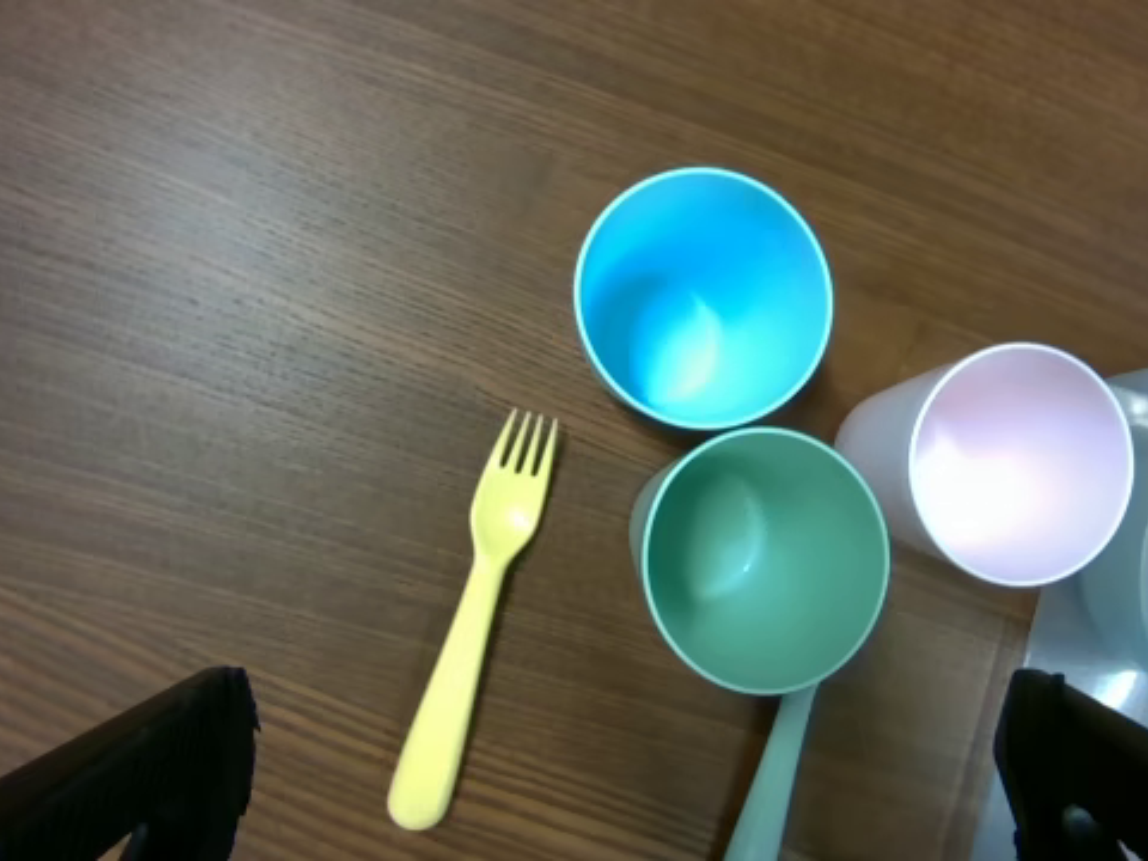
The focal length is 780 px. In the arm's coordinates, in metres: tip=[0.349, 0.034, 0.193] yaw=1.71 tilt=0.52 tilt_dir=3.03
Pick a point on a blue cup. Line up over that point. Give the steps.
Blue cup: pixel (701, 264)
Where the gripper would land: (550, 541)
Gap right in the picture: about 0.053 m
Gap up in the picture: about 0.104 m
Picture right, in the arm's axes = (cos(yaw), sin(yaw)) = (cos(1.71), sin(1.71)) = (-0.139, 0.990)
Picture up, in the arm's axes = (-sin(yaw), cos(yaw)) = (-0.990, -0.139)
Move = gap right * picture right + gap up * picture up = 0.053 * (-0.139, 0.990) + 0.104 * (-0.990, -0.139) = (-0.110, 0.038) m
Target = tip + move = (0.349, 0.034) + (-0.110, 0.038) = (0.239, 0.072) m
Length of the move = sqrt((-0.110)^2 + 0.038^2) = 0.116 m
Lined up to begin with (within 0.02 m)? 0.116 >= 0.02, so no
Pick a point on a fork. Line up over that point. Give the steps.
Fork: pixel (515, 481)
Where the gripper would land: (550, 541)
Gap right in the picture: about -0.014 m
Gap up in the picture: about 0.023 m
Picture right, in the arm's axes = (cos(yaw), sin(yaw)) = (cos(1.71), sin(1.71)) = (-0.139, 0.990)
Picture up, in the arm's axes = (-sin(yaw), cos(yaw)) = (-0.990, -0.139)
Move = gap right * picture right + gap up * picture up = -0.014 * (-0.139, 0.990) + 0.023 * (-0.990, -0.139) = (-0.021, -0.017) m
Target = tip + move = (0.349, 0.034) + (-0.021, -0.017) = (0.328, 0.017) m
Length of the move = sqrt((-0.021)^2 + (-0.017)^2) = 0.027 m
Lined up to begin with (within 0.02 m)? 0.027 >= 0.02, so no
